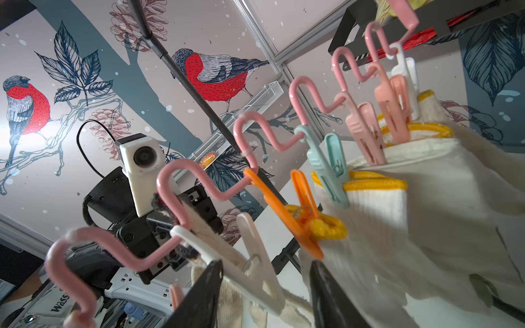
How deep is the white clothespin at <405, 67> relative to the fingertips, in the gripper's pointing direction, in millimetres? Roughly 143 mm ahead of the tips.
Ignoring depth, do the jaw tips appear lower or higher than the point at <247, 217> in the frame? In the frame, the jaw tips appear lower than the point at <247, 217>.
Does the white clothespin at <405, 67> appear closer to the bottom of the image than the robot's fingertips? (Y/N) N.
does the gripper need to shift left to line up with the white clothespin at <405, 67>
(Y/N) N
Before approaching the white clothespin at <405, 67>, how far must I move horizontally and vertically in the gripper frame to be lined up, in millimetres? Go 141 mm right and 85 mm up.
